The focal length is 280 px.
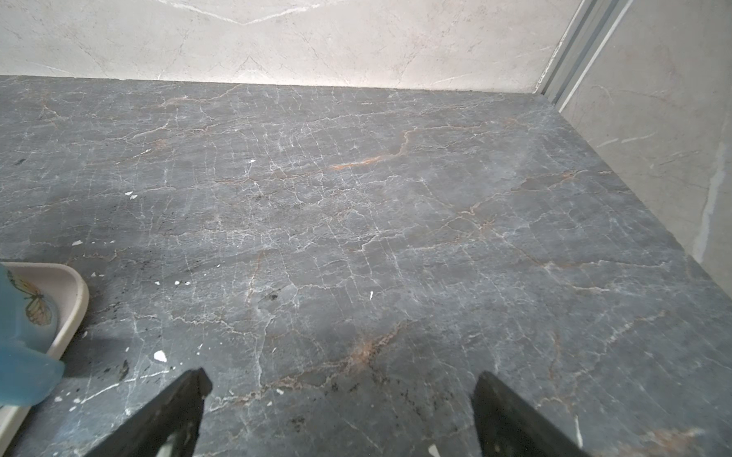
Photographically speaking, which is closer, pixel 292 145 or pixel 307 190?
pixel 307 190

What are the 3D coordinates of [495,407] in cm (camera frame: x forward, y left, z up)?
(8.7, -3.8, -5.0)

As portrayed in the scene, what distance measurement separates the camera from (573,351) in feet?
0.621

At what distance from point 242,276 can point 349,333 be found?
8.5 cm

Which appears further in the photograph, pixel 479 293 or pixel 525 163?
pixel 525 163

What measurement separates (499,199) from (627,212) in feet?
0.366

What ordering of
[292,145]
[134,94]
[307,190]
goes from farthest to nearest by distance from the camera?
[134,94]
[292,145]
[307,190]

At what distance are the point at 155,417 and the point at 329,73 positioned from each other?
0.428m

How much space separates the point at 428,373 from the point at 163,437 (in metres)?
0.139

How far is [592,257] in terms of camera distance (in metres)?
0.239

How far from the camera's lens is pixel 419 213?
0.816 ft

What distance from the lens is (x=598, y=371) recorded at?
183 millimetres

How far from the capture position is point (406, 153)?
0.982 feet

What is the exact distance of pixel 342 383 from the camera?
0.523 ft

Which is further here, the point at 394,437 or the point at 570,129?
the point at 570,129

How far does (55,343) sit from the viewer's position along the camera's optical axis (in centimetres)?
13.7

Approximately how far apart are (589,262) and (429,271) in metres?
0.128

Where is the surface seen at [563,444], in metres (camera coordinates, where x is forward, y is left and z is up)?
(0.069, -0.044, -0.046)

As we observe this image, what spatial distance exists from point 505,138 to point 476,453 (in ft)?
0.970

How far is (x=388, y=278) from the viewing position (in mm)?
205

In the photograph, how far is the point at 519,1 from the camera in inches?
14.48

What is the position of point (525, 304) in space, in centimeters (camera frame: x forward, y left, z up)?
(20.5, -10.9, -5.0)

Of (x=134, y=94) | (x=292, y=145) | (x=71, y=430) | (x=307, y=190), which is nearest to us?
(x=71, y=430)
